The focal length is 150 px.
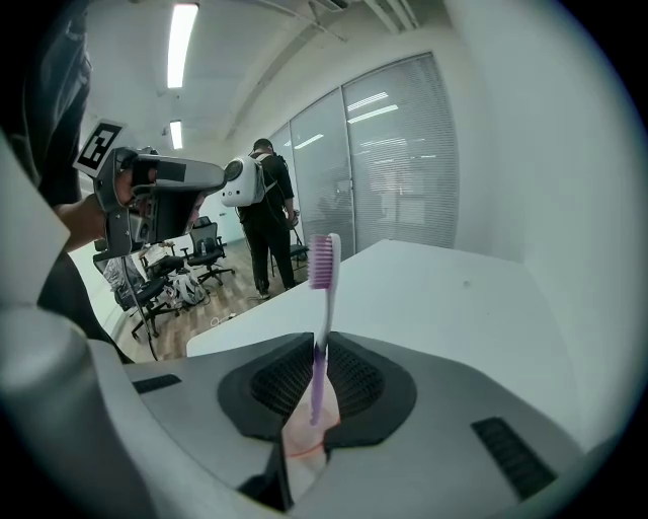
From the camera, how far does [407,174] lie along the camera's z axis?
3.954 feet

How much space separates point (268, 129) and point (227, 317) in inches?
129.25

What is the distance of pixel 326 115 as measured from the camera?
151.3 cm

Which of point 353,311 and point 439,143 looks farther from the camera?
point 439,143

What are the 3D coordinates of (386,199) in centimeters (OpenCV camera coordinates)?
(67.5, -60.6, 144.9)

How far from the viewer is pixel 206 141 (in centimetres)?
333.0

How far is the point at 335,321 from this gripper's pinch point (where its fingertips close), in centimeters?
18.5

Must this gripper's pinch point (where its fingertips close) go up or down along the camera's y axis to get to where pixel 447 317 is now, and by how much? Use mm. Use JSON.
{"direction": "down", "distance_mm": 59}

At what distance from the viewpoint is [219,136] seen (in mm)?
3351

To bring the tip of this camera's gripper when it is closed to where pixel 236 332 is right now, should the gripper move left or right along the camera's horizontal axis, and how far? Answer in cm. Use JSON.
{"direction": "left", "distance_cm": 16.0}

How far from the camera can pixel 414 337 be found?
211mm

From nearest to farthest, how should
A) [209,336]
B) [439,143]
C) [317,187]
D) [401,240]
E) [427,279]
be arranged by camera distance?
[209,336] < [427,279] < [439,143] < [401,240] < [317,187]

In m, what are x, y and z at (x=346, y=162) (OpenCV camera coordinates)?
(0.305, -1.116, 1.611)

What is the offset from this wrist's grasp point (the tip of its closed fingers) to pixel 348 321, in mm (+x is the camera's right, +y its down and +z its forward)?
(59, 66, 164)

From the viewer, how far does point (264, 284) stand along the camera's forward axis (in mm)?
1655

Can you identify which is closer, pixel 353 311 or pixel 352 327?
pixel 352 327

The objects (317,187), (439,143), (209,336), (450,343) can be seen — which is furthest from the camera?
(317,187)

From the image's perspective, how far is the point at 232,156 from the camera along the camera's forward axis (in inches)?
157.29

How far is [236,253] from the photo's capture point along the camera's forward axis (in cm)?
349.8

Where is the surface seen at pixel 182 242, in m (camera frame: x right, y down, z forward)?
(-3.541, -0.390, 3.136)

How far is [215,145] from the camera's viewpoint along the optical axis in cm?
355.6

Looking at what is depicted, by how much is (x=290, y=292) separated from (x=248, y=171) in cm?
109.1

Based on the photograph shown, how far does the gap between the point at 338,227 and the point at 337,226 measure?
0.78 inches

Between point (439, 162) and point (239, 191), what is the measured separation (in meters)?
1.640

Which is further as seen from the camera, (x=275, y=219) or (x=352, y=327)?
(x=275, y=219)

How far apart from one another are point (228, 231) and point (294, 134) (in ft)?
12.288

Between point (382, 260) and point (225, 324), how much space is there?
48.9cm
